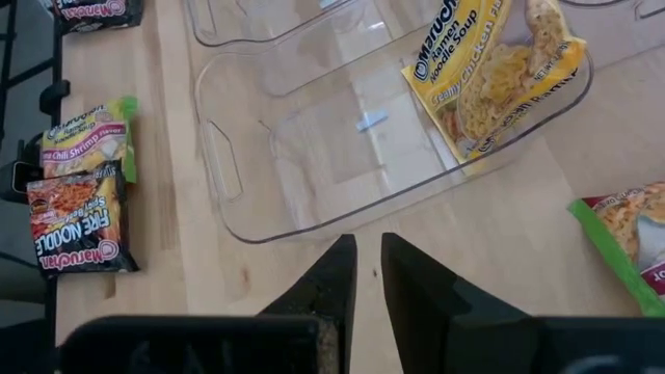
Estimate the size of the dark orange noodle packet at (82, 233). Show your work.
Physical size ≈ 11.0 cm
Edges: (73, 175), (88, 271)
Size in the image = √((88 - 73)² + (271 - 175)²) = 97 px
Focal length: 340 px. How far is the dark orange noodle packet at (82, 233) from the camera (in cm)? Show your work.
Distance = focal length × physical size / size in the image = 340 × 11.0 / 97 = 38.6 cm
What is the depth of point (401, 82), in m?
0.342
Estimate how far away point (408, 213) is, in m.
0.307
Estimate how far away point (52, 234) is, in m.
0.375
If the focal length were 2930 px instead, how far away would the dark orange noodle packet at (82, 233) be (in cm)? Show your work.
Distance = focal length × physical size / size in the image = 2930 × 11.0 / 97 = 332.3 cm
